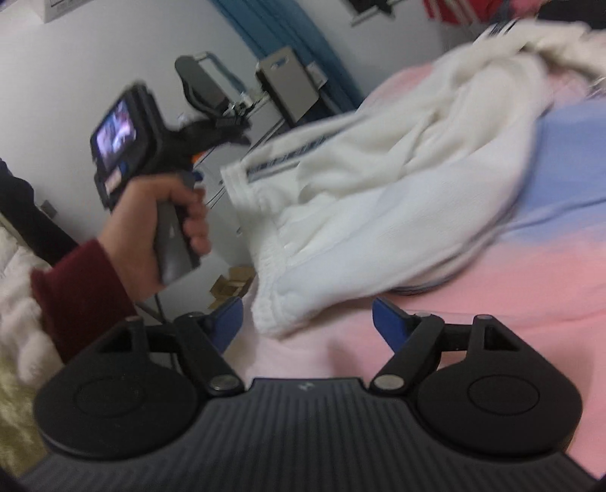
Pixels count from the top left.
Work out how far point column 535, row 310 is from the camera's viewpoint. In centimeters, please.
14.5 centimeters

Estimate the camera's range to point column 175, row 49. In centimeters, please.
147.7 centimeters

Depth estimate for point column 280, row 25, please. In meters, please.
1.585 meters

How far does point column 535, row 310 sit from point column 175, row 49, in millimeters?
2200 millimeters

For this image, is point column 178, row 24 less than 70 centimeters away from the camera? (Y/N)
N

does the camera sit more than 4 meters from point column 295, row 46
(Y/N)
N

